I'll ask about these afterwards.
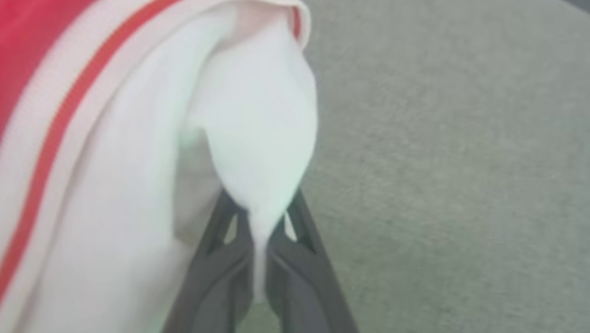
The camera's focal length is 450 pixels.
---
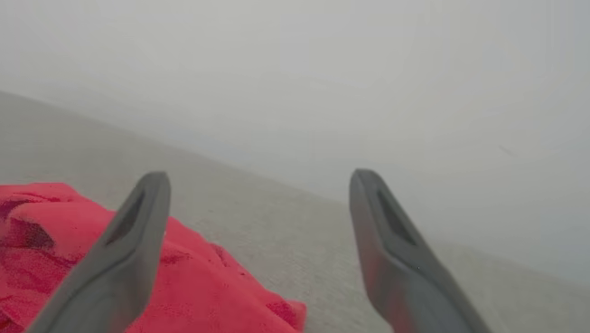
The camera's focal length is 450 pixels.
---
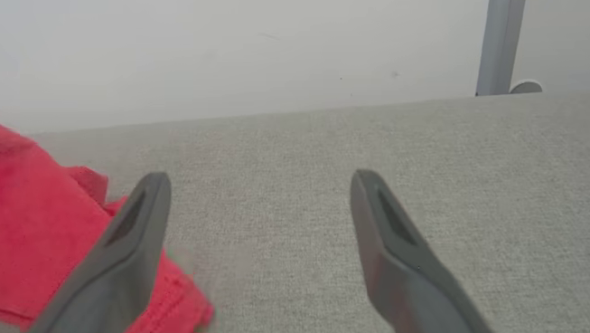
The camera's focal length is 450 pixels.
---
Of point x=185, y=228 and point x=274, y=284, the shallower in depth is point x=274, y=284.
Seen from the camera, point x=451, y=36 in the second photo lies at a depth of 424 millimeters.
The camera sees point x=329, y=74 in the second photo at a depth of 488 millimeters.
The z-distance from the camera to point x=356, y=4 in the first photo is 222 millimeters.
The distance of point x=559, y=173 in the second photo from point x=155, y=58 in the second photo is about 476 millimeters.
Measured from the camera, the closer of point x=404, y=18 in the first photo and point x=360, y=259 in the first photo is point x=360, y=259 in the first photo.
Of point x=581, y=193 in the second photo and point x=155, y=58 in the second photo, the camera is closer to point x=581, y=193 in the second photo.
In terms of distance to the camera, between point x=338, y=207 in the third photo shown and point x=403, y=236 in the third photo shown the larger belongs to point x=338, y=207 in the third photo shown.
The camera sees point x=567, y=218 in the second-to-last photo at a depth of 472 millimeters.
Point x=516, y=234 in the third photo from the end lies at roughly 211 millimeters from the camera.
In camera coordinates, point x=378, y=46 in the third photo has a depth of 528 millimeters.
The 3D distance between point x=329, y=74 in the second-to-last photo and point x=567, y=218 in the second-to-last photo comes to 275 millimeters.
